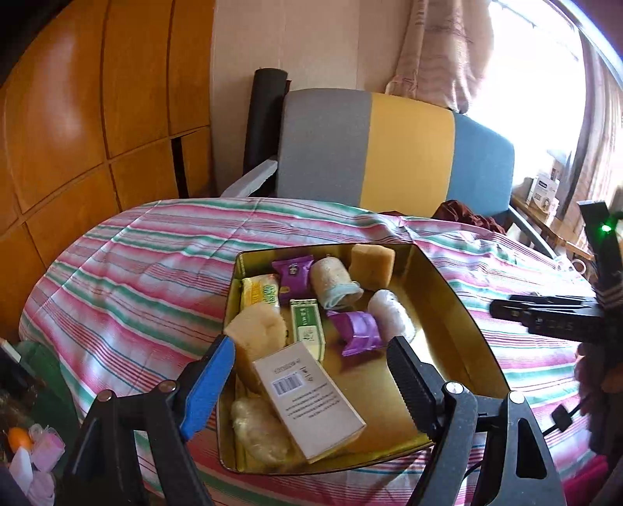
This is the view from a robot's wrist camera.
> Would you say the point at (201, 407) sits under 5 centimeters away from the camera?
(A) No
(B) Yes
(A)
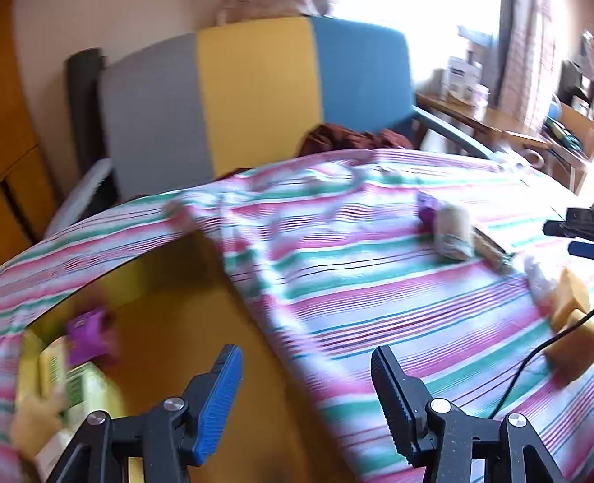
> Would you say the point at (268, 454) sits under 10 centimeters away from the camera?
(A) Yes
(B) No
(B)
